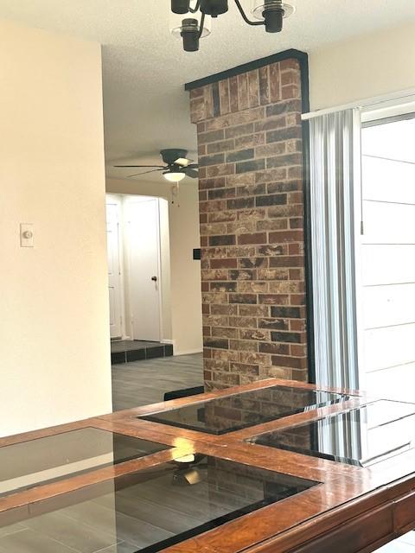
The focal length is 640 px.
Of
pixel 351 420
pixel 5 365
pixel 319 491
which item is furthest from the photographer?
pixel 5 365

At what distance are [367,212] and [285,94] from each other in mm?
943

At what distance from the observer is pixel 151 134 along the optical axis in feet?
21.1

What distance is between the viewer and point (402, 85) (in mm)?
3646

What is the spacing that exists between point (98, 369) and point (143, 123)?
116 inches

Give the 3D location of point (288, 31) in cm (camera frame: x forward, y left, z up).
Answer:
(368, -47, 141)

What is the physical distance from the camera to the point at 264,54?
4059mm

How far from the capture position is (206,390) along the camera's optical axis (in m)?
4.69

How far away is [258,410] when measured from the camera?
192 cm

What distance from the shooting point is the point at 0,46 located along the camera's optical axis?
3.30m

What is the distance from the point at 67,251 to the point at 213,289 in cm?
133

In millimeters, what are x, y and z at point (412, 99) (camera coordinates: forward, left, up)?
(3615, -1162, 1000)

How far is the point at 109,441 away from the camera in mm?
1638

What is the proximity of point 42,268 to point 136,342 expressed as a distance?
669 centimetres

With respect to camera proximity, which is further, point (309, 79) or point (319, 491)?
point (309, 79)

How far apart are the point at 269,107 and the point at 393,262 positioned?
4.53ft

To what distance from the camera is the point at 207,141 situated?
4.58 m

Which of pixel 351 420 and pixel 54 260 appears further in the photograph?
pixel 54 260

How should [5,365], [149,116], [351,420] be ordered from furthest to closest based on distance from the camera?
[149,116] > [5,365] > [351,420]

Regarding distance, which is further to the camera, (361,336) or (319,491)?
(361,336)

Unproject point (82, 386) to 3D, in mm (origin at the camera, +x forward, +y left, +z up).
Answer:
(3609, 706, -623)

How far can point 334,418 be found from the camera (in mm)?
1786

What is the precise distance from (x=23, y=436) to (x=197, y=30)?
1.27 metres
